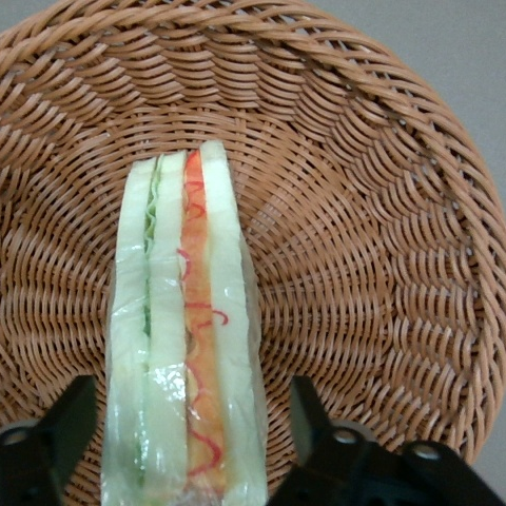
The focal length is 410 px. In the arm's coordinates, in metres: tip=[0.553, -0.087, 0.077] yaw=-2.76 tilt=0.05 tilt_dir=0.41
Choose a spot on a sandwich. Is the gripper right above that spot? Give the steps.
Sandwich: pixel (185, 338)
Where the gripper would land: (196, 389)
Offset right in the image ≈ -0.001 m
Offset up in the image ≈ 0.030 m
Image right, in the arm's axes = (cos(yaw), sin(yaw)) = (cos(-2.76), sin(-2.76)) = (-0.928, -0.372)
Image up, in the arm's axes = (-sin(yaw), cos(yaw)) = (0.372, -0.928)
Move = offset right * image right + offset up * image up = -0.001 * (-0.928, -0.372) + 0.030 * (0.372, -0.928) = (0.012, -0.027) m
Goal = tip + move = (0.553, -0.087) + (0.012, -0.027) = (0.565, -0.114) m
Length of the move = sqrt(0.012^2 + (-0.027)^2) = 0.030 m
Lined up (within 0.02 m)? 0.030 >= 0.02, so no
